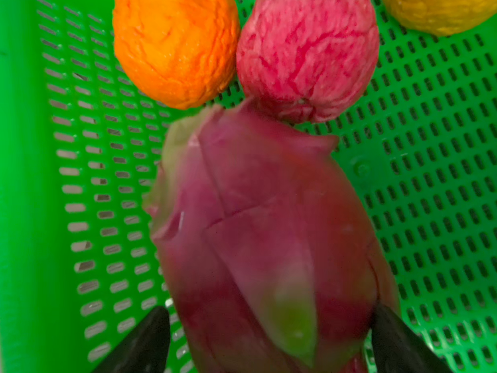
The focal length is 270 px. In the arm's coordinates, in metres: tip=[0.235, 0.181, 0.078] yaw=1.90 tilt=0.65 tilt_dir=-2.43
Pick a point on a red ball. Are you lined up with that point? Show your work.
Red ball: pixel (308, 36)
Going straight down, the gripper lands at: (278, 318)
Error right in the picture ≈ 0.011 m
Error up in the picture ≈ 0.102 m
Picture right, in the arm's axes = (cos(yaw), sin(yaw)) = (cos(1.90), sin(1.90)) = (-0.323, 0.946)
Picture up, in the arm's axes = (-sin(yaw), cos(yaw)) = (-0.946, -0.323)
Move = error right × picture right + error up × picture up = 0.011 × (-0.323, 0.946) + 0.102 × (-0.946, -0.323) = (-0.100, -0.023) m
New position = tip + move = (0.235, 0.181) + (-0.100, -0.023) = (0.135, 0.158) m
Distance to move = √((-0.100)² + (-0.023)²) = 0.103 m
Lined up (within 0.02 m)? 0.103 ≥ 0.02, so no
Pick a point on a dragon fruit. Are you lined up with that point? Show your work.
Dragon fruit: pixel (262, 239)
Going straight down, the gripper lands at: (278, 318)
Error right in the picture ≈ 0.003 m
Error up in the picture ≈ 0.028 m
Picture right, in the arm's axes = (cos(yaw), sin(yaw)) = (cos(1.90), sin(1.90)) = (-0.323, 0.946)
Picture up, in the arm's axes = (-sin(yaw), cos(yaw)) = (-0.946, -0.323)
Move = error right × picture right + error up × picture up = 0.003 × (-0.323, 0.946) + 0.028 × (-0.946, -0.323) = (-0.027, -0.006) m
New position = tip + move = (0.235, 0.181) + (-0.027, -0.006) = (0.208, 0.175) m
Distance to move = √((-0.027)² + (-0.006)²) = 0.028 m
Lined up (within 0.02 m)? 0.028 ≥ 0.02, so no
